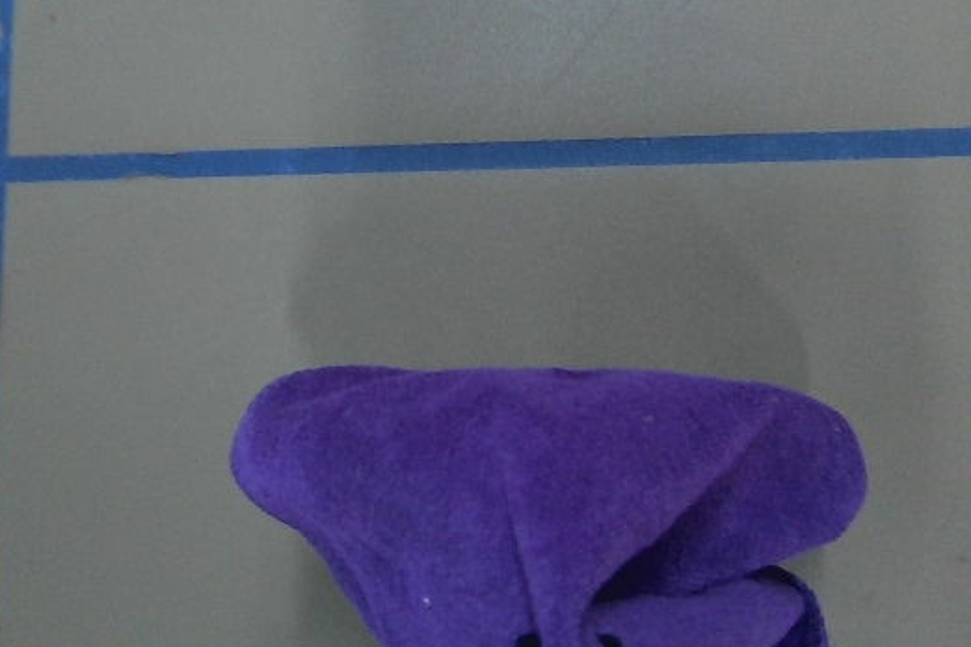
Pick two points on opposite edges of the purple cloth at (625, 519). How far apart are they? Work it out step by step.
Real size: about 16.8 cm
Edges: (279, 519), (851, 519)
Apparent size = 851 - 279 = 572 px
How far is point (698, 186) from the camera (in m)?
0.303
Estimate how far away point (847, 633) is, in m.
0.284
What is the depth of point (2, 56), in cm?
32.7
